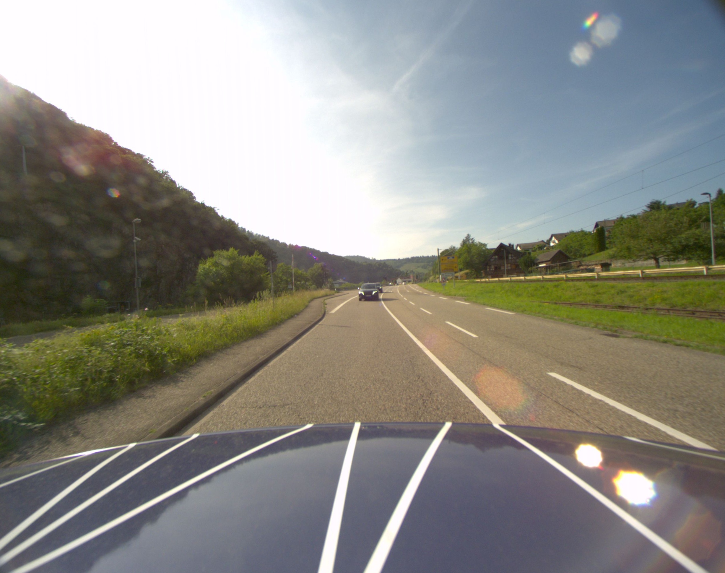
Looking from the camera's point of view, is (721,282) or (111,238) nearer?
(721,282)

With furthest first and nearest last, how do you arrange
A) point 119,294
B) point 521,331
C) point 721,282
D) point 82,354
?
point 119,294 → point 721,282 → point 521,331 → point 82,354

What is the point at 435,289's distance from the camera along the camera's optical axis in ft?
137

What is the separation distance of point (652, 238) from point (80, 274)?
104127mm

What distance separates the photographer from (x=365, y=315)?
46.8 feet

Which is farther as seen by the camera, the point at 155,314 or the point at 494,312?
the point at 155,314

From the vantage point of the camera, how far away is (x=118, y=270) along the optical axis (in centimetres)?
6856

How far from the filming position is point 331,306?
20642 mm

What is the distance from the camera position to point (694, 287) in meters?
11.8

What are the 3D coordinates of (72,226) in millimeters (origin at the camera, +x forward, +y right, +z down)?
(65175, -71629, -14691)

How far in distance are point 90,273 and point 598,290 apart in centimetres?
9456

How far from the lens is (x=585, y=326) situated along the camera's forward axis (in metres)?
8.76

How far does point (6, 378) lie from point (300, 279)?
47443 millimetres

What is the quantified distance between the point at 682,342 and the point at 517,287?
18056 millimetres

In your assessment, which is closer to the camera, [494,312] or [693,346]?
[693,346]

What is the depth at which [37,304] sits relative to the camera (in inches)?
2195

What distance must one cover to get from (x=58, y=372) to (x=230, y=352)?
307 cm

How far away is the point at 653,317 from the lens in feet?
30.7

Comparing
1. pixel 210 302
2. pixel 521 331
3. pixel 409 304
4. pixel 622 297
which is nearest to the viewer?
pixel 521 331

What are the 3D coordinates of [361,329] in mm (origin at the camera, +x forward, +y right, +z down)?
(9956, -56, 1610)

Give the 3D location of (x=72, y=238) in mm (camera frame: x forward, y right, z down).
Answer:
(64423, -70791, -11641)

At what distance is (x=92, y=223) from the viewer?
224 feet

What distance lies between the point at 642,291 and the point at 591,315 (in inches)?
239
